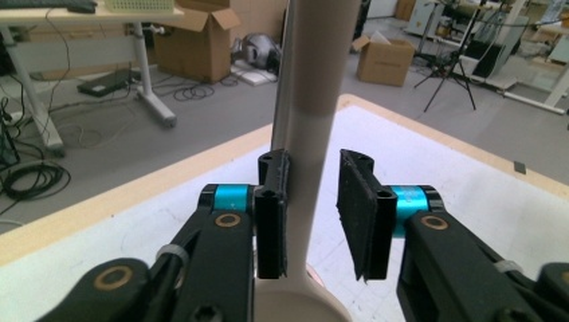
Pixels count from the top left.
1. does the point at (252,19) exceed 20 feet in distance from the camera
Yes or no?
no
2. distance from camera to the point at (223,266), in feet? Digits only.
0.2
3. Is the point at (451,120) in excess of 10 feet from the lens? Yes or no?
no
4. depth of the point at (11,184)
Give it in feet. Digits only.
4.1
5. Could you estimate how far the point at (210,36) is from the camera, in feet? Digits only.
7.0
